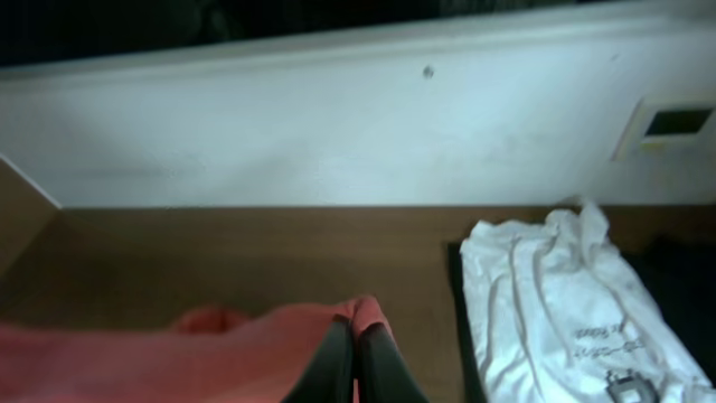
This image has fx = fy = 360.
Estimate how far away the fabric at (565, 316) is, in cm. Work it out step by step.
Real span ≈ 27.1 cm
Edge pixels: (471, 332), (653, 302)
Apparent span = √((653 − 471)² + (332 − 302)²) = 184 px
Depth = focal length × real span / apparent span = 360 × 27.1 / 184 = 53.0 cm
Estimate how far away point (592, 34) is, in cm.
52.1
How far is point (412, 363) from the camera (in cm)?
61.2
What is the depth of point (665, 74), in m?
0.550
